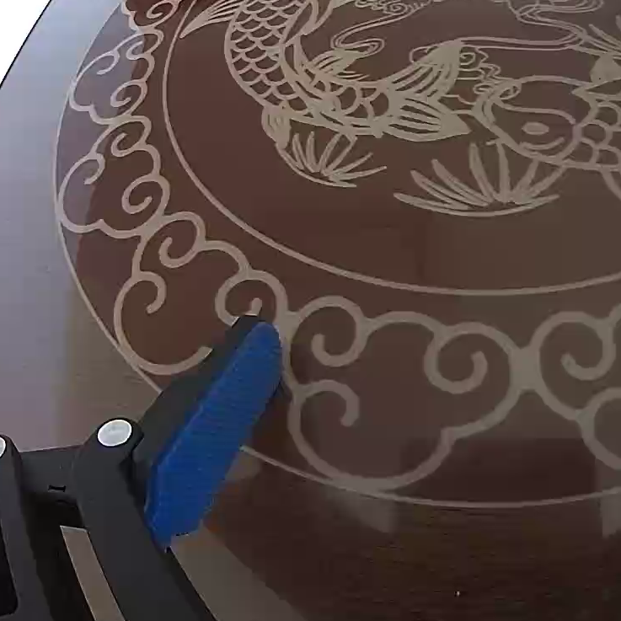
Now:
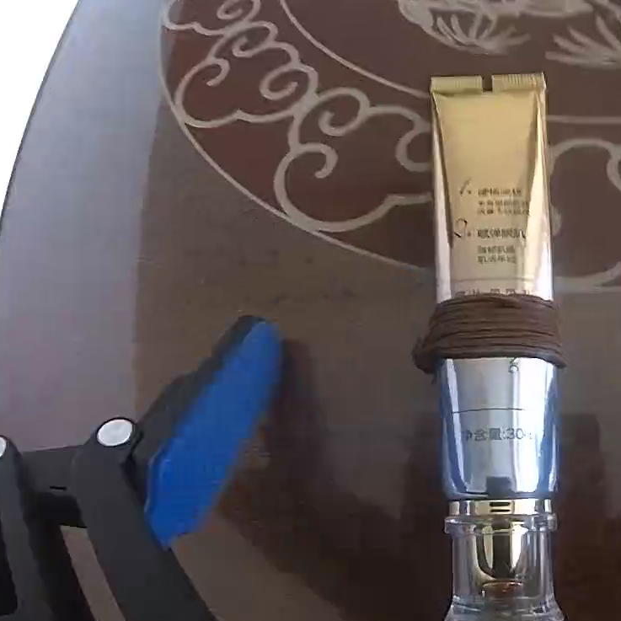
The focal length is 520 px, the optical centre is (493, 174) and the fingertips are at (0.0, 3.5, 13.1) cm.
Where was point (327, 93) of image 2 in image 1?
[173, 215]
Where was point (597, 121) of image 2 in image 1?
[431, 291]
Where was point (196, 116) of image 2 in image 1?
[69, 217]
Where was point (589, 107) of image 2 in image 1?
[427, 270]
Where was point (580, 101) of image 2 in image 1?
[418, 261]
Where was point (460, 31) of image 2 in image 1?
[312, 155]
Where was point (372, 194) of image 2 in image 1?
[188, 341]
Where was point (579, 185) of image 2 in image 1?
[387, 371]
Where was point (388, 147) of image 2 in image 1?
[211, 291]
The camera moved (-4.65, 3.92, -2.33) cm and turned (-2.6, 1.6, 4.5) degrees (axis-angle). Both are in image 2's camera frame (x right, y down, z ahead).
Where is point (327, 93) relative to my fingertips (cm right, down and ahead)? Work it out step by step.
In image 1: (173, 215)
Lens distortion: too large to triangulate
Estimated depth ≈ 15.5 cm
Right of the camera ≈ -5.2 cm
Down from the camera ≈ -2.5 cm
Offset = (right, down, depth) - fingertips = (-5.2, -2.5, 15.5) - (0.0, 3.5, 13.1) = (-5.2, -6.0, 2.4) cm
Between the fingers? no
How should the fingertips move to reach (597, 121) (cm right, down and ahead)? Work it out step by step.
In image 1: (431, 291)
Lens distortion: small
With the camera's turn undone = (431, 291) rotated by (2.6, -1.6, -4.5) degrees = (425, 272)
Disparity in x = 425 - 597 = -172 px
Pixels from centre = 425 - 493 = -68 px
Depth = (focal length · move right - pixels from centre · move ahead) / disparity = (520 · (-4.65) - (-68) · (-2.33)) / (-172) = (-2418 - 158.44) / (-172) = -2576.44 / (-172) = 15.0 cm
Right of the camera = (x - centre x) · depth / focal length = (597 - 493) · 15.0 / 520 = 3.0 cm
Down from the camera = (y - centre y) · depth / focal length = (121 - 174) · 15.0 / 520 = -1.5 cm
Offset = (right, down, depth) - fingertips = (3.0, -1.5, 15.0) - (0.0, 3.5, 13.1) = (3.0, -5.0, 1.9) cm
Between the fingers? no
